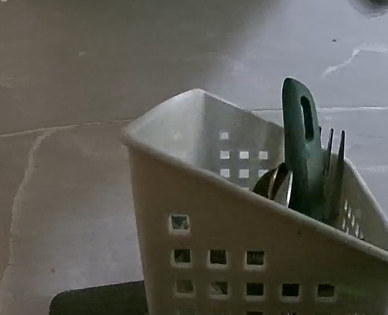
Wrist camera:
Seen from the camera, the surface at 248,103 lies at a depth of 13.8 inches.
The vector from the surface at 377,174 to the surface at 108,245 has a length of 10.3 inches.
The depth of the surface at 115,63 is 12.7 inches.
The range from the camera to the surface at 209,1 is 12.8 inches.
